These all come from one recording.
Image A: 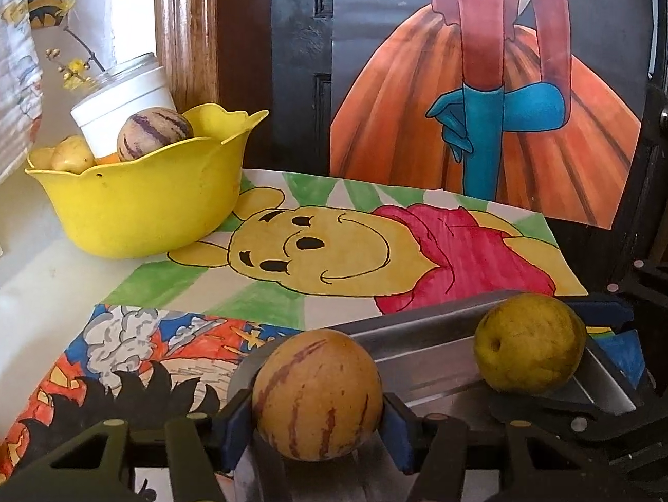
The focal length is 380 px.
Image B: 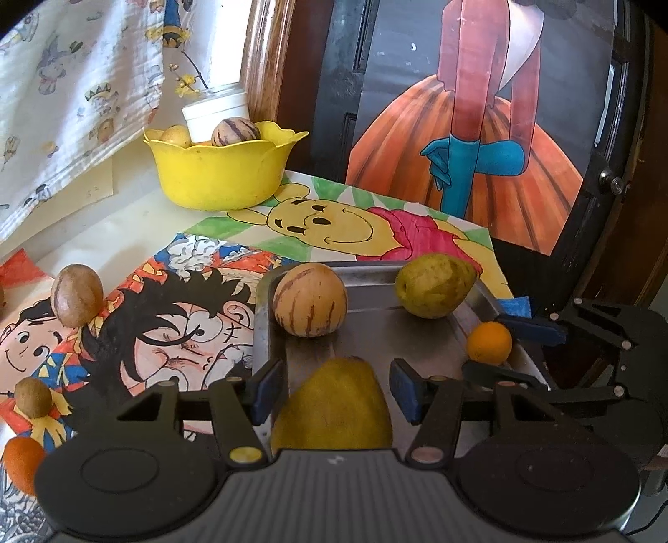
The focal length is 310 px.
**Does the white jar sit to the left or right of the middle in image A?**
left

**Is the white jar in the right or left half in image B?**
left

